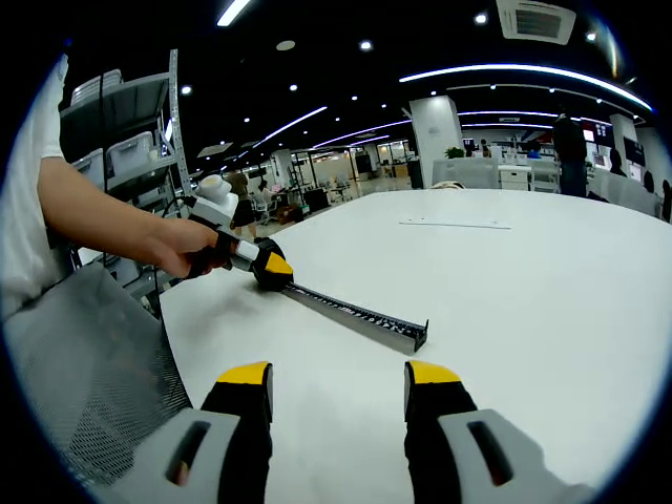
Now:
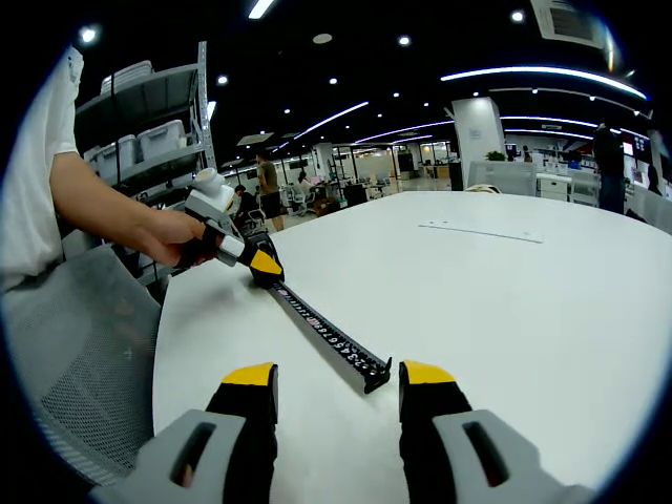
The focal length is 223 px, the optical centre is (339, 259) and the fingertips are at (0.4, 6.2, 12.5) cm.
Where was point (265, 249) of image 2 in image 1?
[276, 251]
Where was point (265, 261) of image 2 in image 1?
[279, 263]
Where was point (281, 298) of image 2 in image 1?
[301, 297]
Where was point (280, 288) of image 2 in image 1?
[294, 288]
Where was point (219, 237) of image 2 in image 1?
[234, 243]
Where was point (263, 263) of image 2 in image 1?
[277, 264]
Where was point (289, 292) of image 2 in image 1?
[305, 290]
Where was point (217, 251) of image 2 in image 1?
[231, 257]
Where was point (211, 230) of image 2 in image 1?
[225, 236]
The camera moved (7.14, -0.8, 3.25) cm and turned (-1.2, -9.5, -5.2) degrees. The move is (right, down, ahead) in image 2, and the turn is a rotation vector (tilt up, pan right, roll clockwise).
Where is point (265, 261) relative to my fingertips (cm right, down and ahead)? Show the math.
In image 1: (279, 263)
Lens distortion: small
Corrected for the turn = (279, 263) rotated by (1.2, 9.5, 5.2) degrees = (317, 255)
Disparity in x = 317 - 265 = 52 px
Pixels from centre = 317 - 339 = -22 px
Depth = (focal length * move right - pixels from centre * move ahead) / disparity = (223 * 7.14 - (-22) * 3.25) / 52 = (1592.22 - (-71.5)) / 52 = 1663.72 / 52 = 32.0 cm
Right of the camera: about -11.1 cm
Down from the camera: about 0.4 cm
From the fingertips = (right, down, depth) - fingertips = (-11.1, 0.4, 32.0) - (0.4, 6.2, 12.5) = (-11.5, -5.8, 19.5) cm
Between the fingers? no
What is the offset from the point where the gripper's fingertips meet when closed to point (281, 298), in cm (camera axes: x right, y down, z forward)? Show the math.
In image 1: (301, 297)
Lens distortion: small
Corrected for the turn = (301, 297) rotated by (1.2, 9.5, 5.2) degrees = (335, 290)
Disparity in x = 335 - 281 = 54 px
Pixels from centre = 335 - 339 = -4 px
Depth = (focal length * move right - pixels from centre * move ahead) / disparity = (223 * 7.14 - (-4) * 3.25) / 54 = (1592.22 - (-13)) / 54 = 1605.22 / 54 = 29.7 cm
Right of the camera: about -7.9 cm
Down from the camera: about 5.4 cm
From the fingertips = (right, down, depth) - fingertips = (-7.9, 5.4, 29.7) - (0.4, 6.2, 12.5) = (-8.3, -0.8, 17.2) cm
Between the fingers? no
